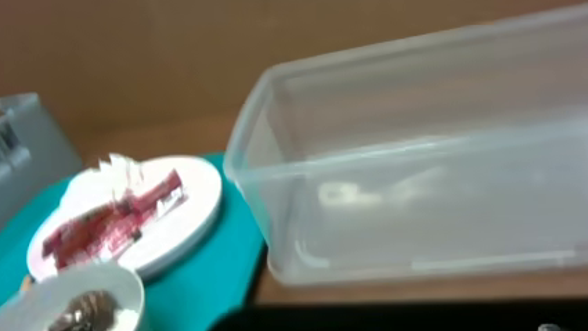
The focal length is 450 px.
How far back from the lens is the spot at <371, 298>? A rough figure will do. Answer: 30 centimetres
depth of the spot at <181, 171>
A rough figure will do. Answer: 48 centimetres
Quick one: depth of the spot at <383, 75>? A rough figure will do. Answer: 41 centimetres
